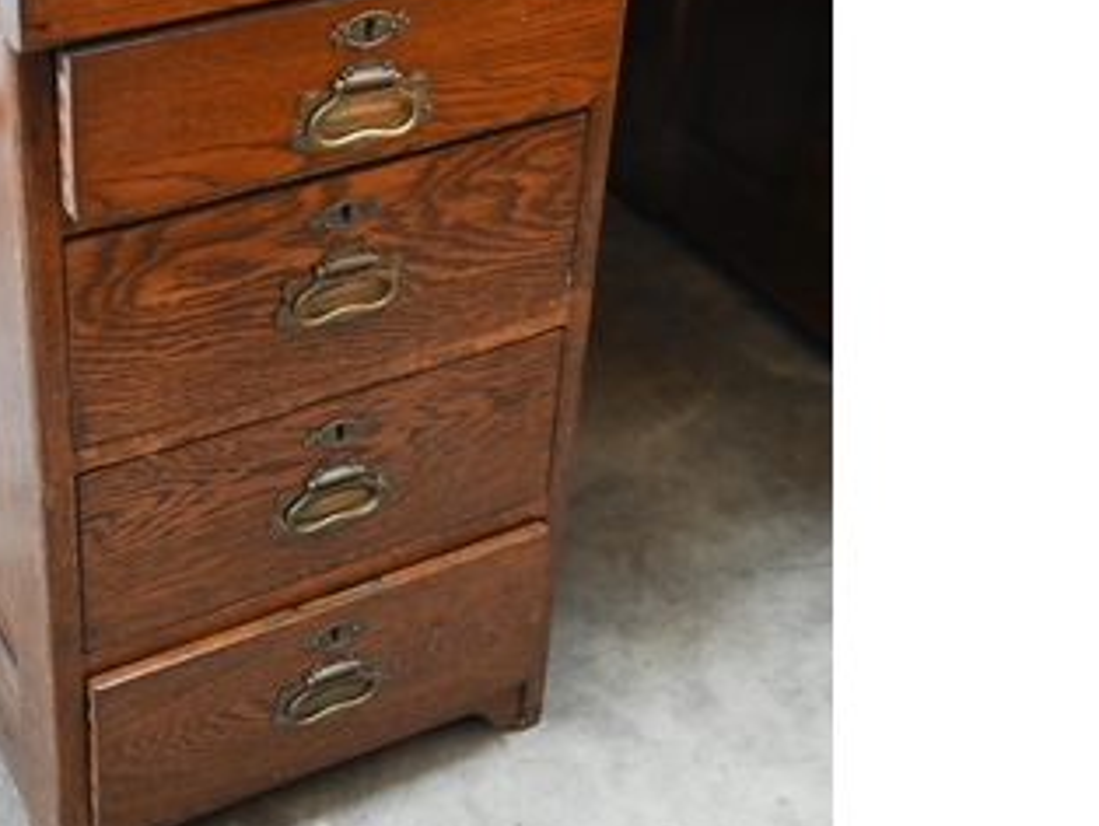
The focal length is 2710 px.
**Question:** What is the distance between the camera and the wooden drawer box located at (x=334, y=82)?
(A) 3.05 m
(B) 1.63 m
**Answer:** (B)

